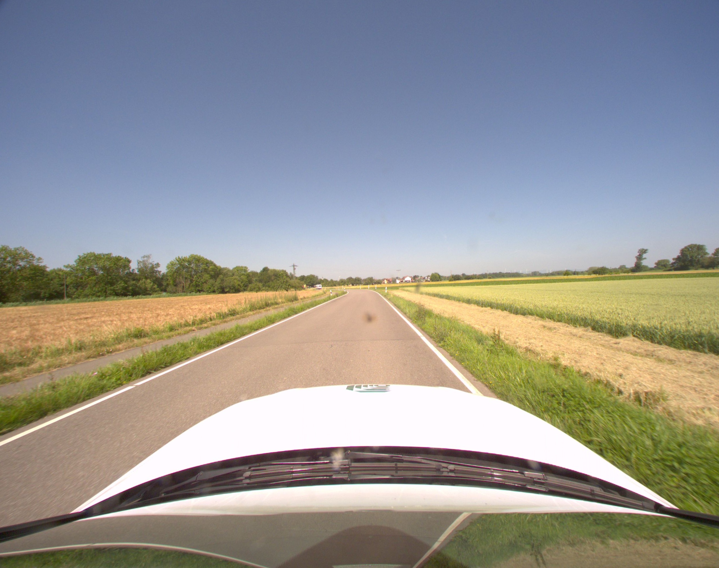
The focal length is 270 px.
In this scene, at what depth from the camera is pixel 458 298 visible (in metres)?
25.7

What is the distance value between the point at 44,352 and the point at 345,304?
1485 cm

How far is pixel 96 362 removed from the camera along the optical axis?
7.42 m

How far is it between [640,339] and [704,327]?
142 cm

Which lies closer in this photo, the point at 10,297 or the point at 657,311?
the point at 657,311

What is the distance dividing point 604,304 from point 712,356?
30.8 feet

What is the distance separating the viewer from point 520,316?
46.2 feet

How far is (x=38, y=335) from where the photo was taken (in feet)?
34.0

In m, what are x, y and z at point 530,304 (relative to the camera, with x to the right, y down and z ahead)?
(9.24, 1.20, 14.97)

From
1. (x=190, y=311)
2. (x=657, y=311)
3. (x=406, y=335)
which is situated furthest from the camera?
(x=190, y=311)

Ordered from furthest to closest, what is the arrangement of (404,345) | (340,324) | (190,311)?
(190,311), (340,324), (404,345)

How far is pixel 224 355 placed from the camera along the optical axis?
6.43 metres

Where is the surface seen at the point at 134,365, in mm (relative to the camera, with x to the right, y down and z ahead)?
(-4454, 1587, 5214)

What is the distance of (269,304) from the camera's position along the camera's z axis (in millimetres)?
24765

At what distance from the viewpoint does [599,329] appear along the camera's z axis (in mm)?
9675

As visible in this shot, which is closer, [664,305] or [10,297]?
[664,305]

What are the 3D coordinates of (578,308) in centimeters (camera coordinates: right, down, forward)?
(966, 115, 1213)

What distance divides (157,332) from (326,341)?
8977 millimetres

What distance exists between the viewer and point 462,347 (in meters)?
5.61

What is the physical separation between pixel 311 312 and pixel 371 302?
6.13 meters

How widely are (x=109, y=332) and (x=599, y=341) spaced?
16800 mm

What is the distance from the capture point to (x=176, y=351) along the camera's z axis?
651cm

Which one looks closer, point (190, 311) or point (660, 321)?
point (660, 321)
